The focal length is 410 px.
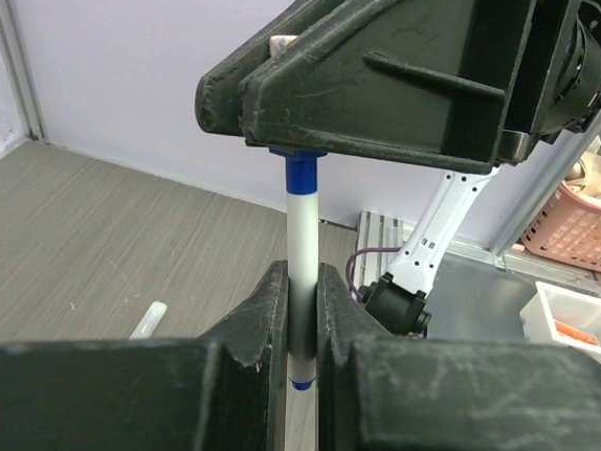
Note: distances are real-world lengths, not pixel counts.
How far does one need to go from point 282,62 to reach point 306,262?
0.06 meters

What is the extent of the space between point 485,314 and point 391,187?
0.976 ft

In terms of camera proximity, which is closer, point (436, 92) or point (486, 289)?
point (436, 92)

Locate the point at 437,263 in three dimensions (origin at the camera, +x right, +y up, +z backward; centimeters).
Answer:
(17.5, -4.8, -52.4)

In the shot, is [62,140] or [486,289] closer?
[486,289]

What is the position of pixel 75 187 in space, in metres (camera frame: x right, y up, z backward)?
(-0.422, 0.071, -0.771)

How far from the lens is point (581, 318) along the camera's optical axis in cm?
71.6

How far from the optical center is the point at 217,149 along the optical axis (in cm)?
84.1

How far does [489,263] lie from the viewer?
838 mm

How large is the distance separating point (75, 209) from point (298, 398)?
50.7cm

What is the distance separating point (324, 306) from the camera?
101mm

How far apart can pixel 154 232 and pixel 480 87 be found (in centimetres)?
68.5

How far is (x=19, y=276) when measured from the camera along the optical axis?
0.61 meters

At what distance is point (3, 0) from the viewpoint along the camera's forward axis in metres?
0.71

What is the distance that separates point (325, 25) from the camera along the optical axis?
0.10m

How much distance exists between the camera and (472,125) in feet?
0.42

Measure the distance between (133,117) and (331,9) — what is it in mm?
805

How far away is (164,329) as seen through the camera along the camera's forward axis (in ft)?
1.96

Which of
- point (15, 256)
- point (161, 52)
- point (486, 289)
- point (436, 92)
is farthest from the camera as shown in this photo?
point (486, 289)

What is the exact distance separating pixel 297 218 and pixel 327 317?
3.3 cm

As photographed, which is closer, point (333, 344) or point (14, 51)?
point (333, 344)

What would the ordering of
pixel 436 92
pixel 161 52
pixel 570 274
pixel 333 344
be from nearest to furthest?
pixel 333 344 < pixel 436 92 < pixel 161 52 < pixel 570 274

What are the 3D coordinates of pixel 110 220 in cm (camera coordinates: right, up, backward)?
(-33.7, 0.9, -72.8)
